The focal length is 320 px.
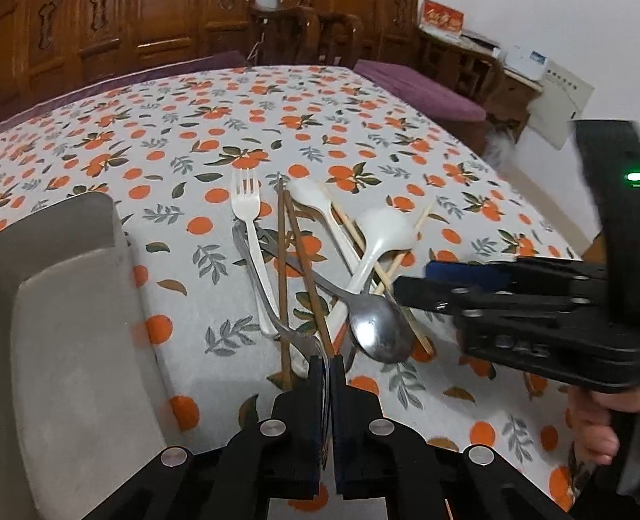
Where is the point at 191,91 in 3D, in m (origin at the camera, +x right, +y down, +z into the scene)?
(-0.212, -0.283, 0.448)

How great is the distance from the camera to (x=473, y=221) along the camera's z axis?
31.5 cm

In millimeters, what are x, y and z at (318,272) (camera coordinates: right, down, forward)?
(-1, 9, 232)

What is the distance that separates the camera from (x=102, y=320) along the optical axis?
174 millimetres

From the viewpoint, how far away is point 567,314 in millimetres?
98

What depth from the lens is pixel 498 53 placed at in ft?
4.26

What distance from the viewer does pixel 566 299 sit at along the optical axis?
0.360 feet

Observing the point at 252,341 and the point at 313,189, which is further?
the point at 313,189

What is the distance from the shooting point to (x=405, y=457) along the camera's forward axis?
0.207 ft

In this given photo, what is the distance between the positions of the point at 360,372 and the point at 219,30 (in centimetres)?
127.8

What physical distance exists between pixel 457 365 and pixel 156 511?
7.96 inches

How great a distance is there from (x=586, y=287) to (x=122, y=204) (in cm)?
35.1

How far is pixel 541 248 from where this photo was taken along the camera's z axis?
1.029 feet

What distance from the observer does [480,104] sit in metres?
1.08

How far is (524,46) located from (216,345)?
195.7 centimetres

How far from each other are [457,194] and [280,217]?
0.704 ft

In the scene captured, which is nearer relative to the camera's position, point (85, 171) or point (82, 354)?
point (82, 354)

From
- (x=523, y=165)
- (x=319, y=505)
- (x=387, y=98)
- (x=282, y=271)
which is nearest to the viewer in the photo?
(x=319, y=505)

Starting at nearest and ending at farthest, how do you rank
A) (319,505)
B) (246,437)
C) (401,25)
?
(246,437) → (319,505) → (401,25)

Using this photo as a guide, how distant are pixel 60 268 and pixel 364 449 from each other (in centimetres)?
25.3

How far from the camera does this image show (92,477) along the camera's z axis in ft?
0.36

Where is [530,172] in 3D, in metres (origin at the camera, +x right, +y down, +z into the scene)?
(1.183, -0.521, 1.474)
